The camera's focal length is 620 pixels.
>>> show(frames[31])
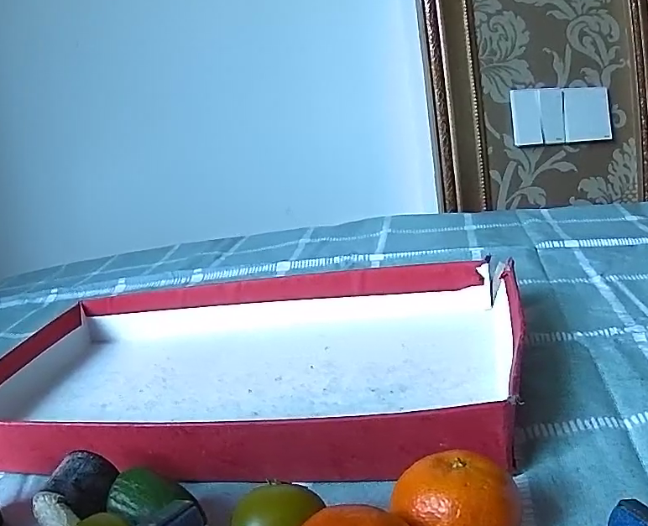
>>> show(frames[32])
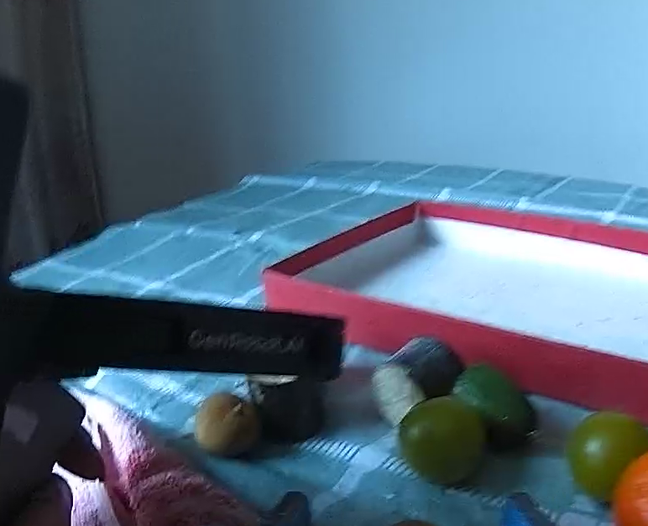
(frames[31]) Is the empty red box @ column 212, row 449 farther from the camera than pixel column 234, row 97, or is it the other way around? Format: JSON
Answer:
{"result": "pixel column 234, row 97"}
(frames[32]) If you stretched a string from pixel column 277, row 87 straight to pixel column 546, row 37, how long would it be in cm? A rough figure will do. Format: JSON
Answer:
{"result_cm": 46}
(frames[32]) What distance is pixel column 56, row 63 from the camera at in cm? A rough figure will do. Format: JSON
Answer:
{"result_cm": 114}
